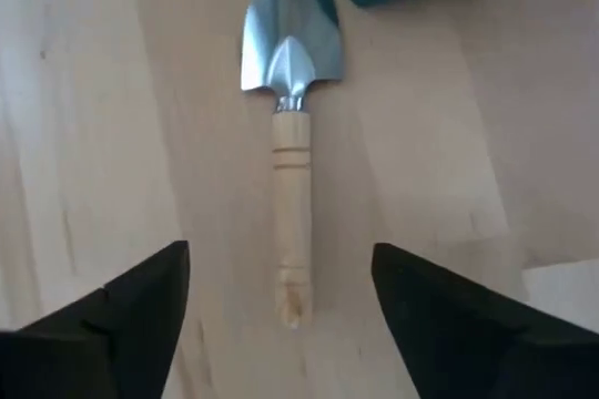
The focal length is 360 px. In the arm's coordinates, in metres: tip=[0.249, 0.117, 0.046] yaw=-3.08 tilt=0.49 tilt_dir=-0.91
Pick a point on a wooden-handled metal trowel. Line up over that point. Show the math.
Wooden-handled metal trowel: at (291, 28)
Where the gripper would land: (309, 243)
Offset right in the picture ~ -0.008 m
Offset up in the picture ~ 0.099 m
Picture right, in the arm's axes = (cos(yaw), sin(yaw)) = (cos(-3.08), sin(-3.08)) = (-0.998, -0.062)
Picture up, in the arm's axes = (-sin(yaw), cos(yaw)) = (0.062, -0.998)
Move = offset right * picture right + offset up * picture up = -0.008 * (-0.998, -0.062) + 0.099 * (0.062, -0.998) = (0.014, -0.098) m
Target = tip + move = (0.249, 0.117) + (0.014, -0.098) = (0.263, 0.019) m
Length of the move = sqrt(0.014**2 + (-0.098)**2) = 0.099 m
Lined up to begin with (within 0.02 m)? 0.099 >= 0.02, so no
